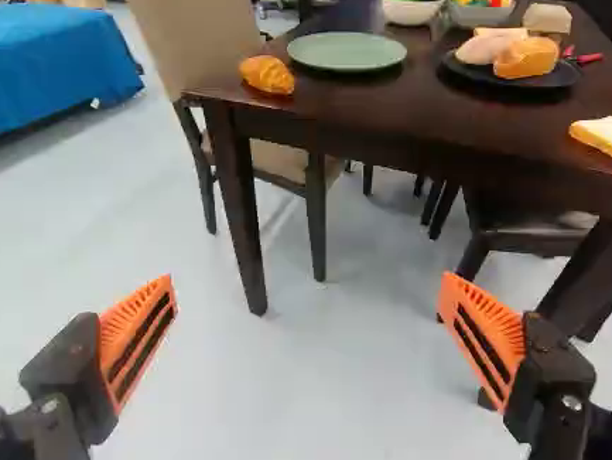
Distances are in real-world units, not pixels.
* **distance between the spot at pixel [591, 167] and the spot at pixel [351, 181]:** 115.5 centimeters
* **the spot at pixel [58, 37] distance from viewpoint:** 167.6 centimeters
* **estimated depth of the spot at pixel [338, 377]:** 92.5 centimeters
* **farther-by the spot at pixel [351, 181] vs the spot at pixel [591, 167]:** 113.6 centimeters
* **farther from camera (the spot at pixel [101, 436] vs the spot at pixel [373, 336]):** the spot at pixel [373, 336]
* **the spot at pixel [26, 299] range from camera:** 113.1 centimeters
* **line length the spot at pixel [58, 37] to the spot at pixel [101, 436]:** 223.7 centimeters
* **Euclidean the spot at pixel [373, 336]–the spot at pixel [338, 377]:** 16.1 centimeters
